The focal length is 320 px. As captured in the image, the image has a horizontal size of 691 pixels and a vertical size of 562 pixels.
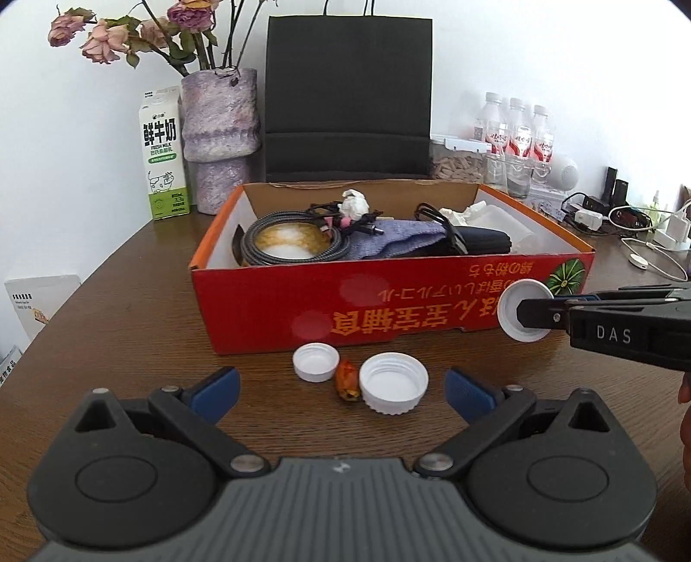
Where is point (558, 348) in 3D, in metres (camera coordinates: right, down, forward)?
(0.180, 0.049, 0.223)

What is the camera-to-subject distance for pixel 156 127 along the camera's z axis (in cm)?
42.0

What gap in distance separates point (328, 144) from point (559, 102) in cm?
54.9

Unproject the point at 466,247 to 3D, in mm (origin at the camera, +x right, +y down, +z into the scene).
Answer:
(92, -32, 228)

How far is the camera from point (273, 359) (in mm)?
219

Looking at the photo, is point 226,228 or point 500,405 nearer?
point 500,405

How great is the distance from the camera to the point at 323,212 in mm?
287

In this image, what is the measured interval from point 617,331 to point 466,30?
63.5cm

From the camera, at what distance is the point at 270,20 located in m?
0.352

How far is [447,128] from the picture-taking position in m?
0.551

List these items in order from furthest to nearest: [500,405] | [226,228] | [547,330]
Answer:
[226,228] → [547,330] → [500,405]

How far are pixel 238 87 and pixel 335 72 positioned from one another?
0.148 metres

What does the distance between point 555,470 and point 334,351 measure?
0.172 meters

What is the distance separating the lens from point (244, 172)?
0.486 metres

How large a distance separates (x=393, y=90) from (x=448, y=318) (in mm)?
369

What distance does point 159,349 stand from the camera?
0.221 metres

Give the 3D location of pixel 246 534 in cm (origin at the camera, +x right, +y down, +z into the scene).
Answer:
(-1.5, 3.9, 3.8)

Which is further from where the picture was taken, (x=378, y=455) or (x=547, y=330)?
(x=547, y=330)

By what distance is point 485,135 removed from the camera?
1.664 ft

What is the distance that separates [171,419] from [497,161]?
1.803ft

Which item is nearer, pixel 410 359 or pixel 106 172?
pixel 410 359

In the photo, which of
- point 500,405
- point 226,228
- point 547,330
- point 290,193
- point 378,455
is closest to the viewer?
point 500,405

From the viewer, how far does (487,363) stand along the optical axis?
8.38 inches
